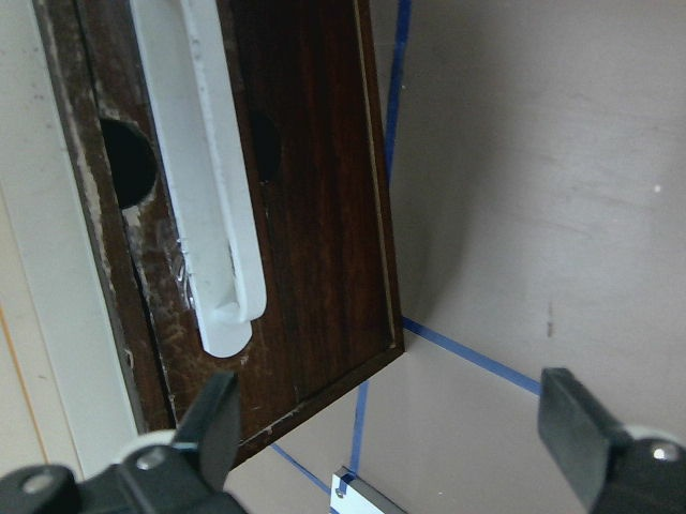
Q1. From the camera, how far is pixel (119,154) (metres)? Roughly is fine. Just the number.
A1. 0.22

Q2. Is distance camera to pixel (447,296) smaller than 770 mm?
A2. Yep.

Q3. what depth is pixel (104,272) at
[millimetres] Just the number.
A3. 217

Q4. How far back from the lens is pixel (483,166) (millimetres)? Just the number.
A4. 315

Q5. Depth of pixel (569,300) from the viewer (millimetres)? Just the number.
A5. 302

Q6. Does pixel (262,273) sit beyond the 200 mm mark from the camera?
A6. Yep.

